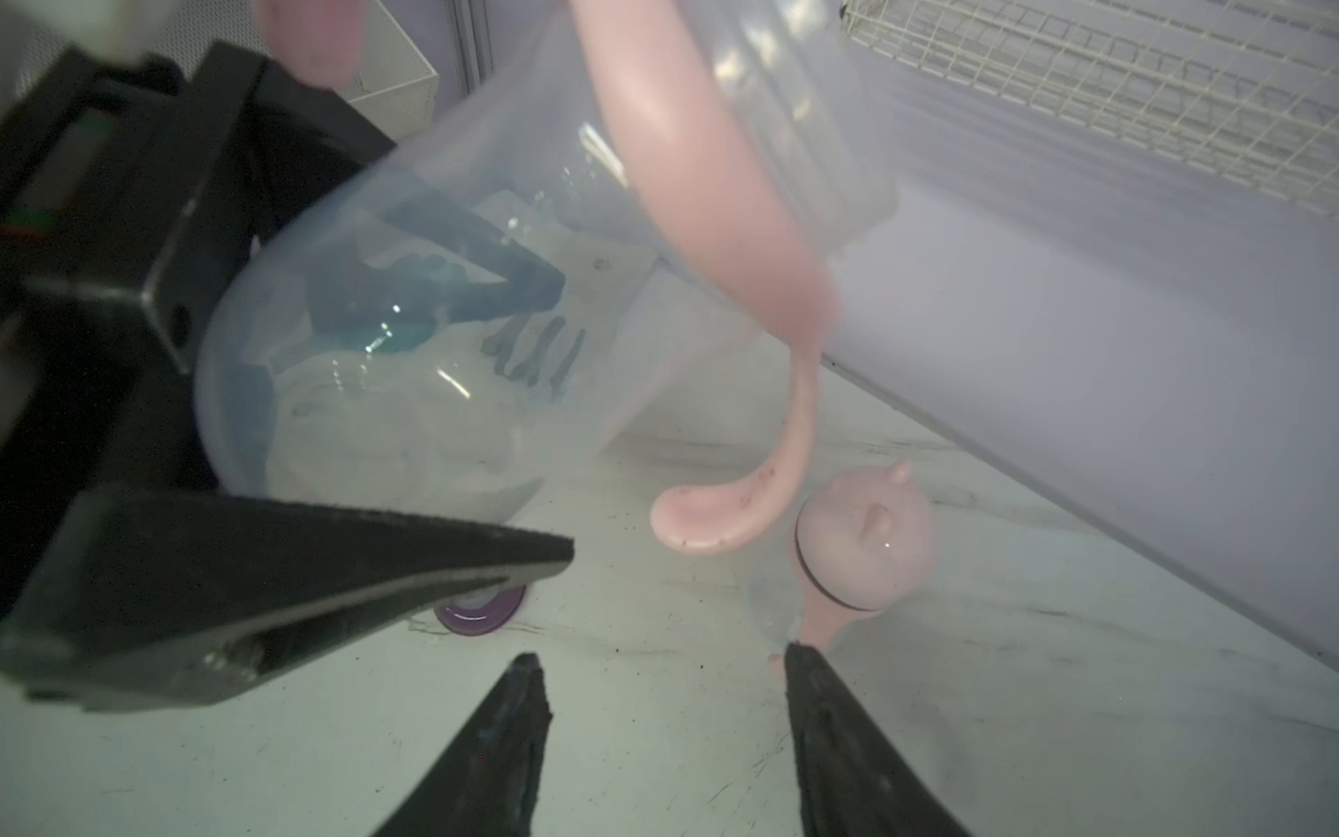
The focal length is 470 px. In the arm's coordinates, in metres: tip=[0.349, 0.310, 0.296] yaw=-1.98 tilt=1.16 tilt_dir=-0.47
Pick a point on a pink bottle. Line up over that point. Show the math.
Pink bottle: at (862, 547)
Going straight down, the gripper lands at: (610, 779)
Error right in the picture ≈ 0.110 m
Error up in the picture ≈ 0.077 m
Picture right, in the arm's axes = (cos(yaw), sin(yaw)) = (cos(-1.98), sin(-1.98)) = (-0.398, -0.917)
Picture up, in the arm's axes = (-sin(yaw), cos(yaw)) = (0.917, -0.398)
Move = error right · picture right + error up · picture up = 0.110 · (-0.398, -0.917) + 0.077 · (0.917, -0.398) = (0.027, -0.132) m
New position = tip + move = (0.349, 0.310) + (0.027, -0.132) = (0.376, 0.178) m
Length of the move = √(0.027² + (-0.132)²) = 0.135 m
Already lined up (within 0.02 m)? 0.135 ≥ 0.02, so no
